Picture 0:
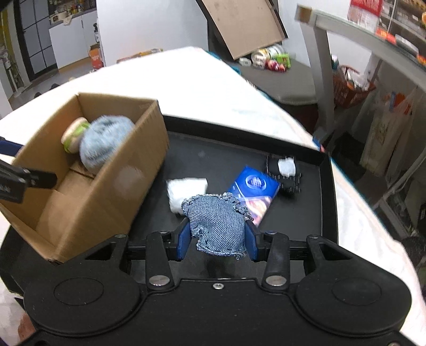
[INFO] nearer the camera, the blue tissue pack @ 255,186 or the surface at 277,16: The blue tissue pack @ 255,186.
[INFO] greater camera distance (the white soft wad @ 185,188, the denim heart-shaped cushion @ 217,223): The white soft wad.
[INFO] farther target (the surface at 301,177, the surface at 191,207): The surface at 301,177.
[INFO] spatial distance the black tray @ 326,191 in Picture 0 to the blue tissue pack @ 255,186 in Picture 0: 107 millimetres.
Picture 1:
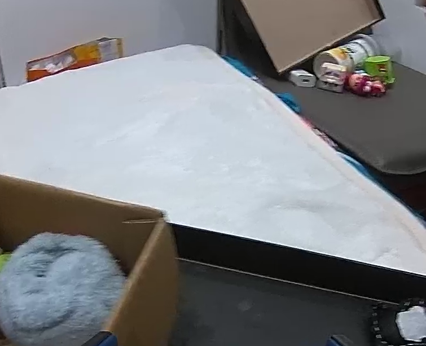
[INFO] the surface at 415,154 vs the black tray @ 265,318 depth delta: 244 millimetres.
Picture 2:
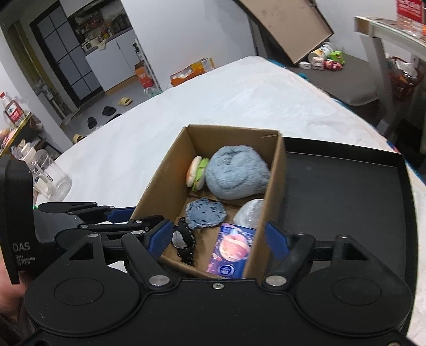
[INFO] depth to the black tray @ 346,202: 262 millimetres.
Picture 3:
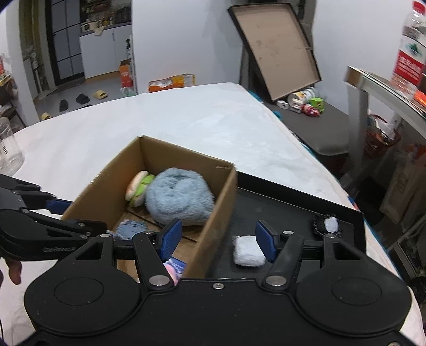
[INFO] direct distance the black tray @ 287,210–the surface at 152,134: 350 millimetres.
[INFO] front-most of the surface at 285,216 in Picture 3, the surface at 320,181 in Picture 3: The surface at 285,216 in Picture 3.
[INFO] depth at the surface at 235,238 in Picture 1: 312 millimetres.
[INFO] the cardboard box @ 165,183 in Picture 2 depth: 277 millimetres.
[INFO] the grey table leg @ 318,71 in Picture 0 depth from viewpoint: 376 millimetres.
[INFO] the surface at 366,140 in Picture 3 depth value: 470 millimetres.
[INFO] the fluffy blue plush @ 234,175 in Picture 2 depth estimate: 256 millimetres.
